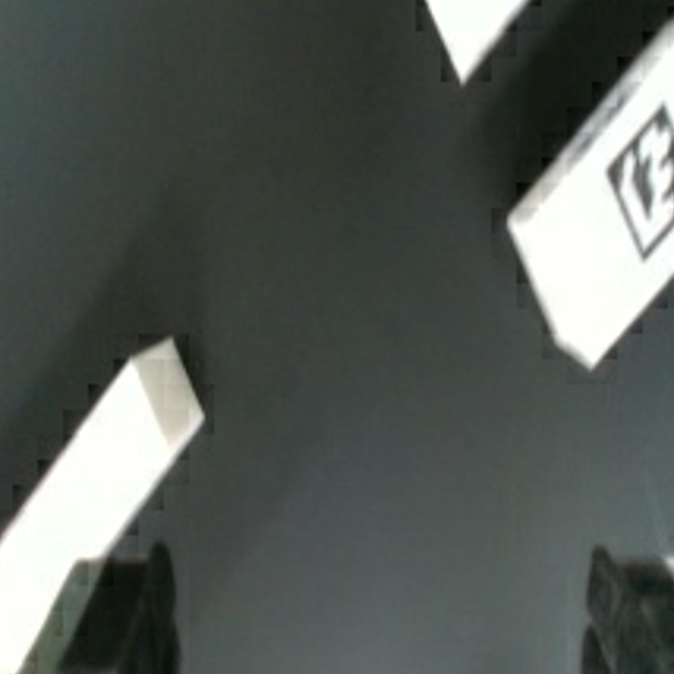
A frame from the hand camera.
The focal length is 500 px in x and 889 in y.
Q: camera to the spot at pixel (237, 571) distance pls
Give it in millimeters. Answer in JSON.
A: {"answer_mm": 194}
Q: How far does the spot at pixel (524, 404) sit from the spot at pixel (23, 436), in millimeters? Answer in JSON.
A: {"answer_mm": 192}
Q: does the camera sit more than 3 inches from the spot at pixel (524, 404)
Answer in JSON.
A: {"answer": true}
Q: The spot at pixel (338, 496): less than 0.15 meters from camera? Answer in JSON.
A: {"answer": false}
